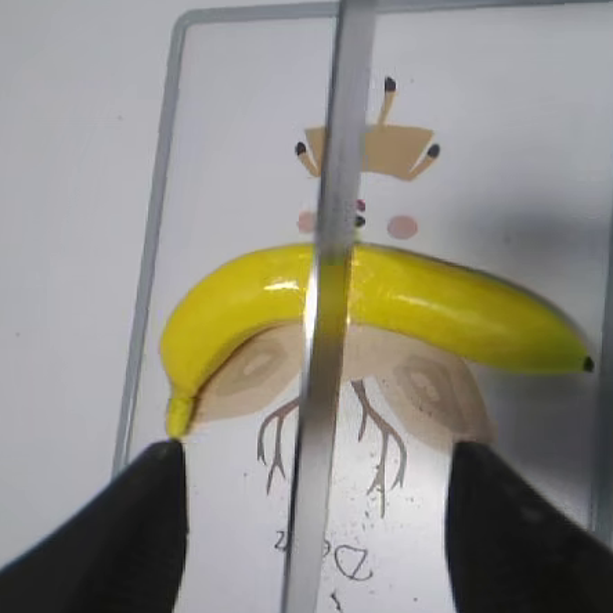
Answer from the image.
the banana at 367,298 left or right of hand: right
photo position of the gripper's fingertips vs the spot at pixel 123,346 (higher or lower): lower
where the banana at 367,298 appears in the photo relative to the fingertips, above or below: above
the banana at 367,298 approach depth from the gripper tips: 6.2 inches
